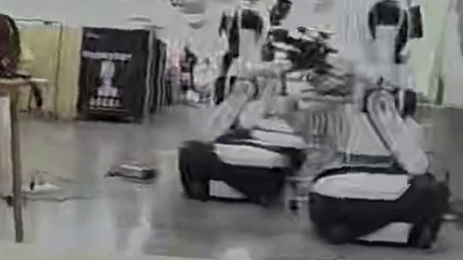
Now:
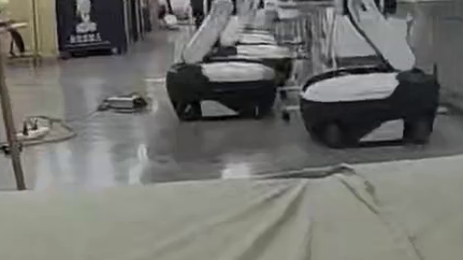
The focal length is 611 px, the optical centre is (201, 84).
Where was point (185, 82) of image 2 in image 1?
[196, 159]
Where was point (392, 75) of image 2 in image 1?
[403, 178]
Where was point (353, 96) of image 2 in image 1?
[362, 194]
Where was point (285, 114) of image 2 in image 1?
[292, 204]
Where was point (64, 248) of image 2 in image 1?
out of view
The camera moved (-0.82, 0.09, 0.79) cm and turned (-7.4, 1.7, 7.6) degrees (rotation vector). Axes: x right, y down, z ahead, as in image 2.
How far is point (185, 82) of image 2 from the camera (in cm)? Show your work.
Match in image 1: (196, 159)
Lens distortion: small
Corrected for the turn = (196, 159) rotated by (7.4, -1.7, -7.6) degrees = (183, 81)
Parallax in x = 183 − 185 = -2 px, too small to triangulate
Estimated depth ≈ 384.9 cm
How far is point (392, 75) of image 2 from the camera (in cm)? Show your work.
Match in image 1: (403, 178)
Lens distortion: too large to triangulate
Estimated depth ≈ 299.0 cm
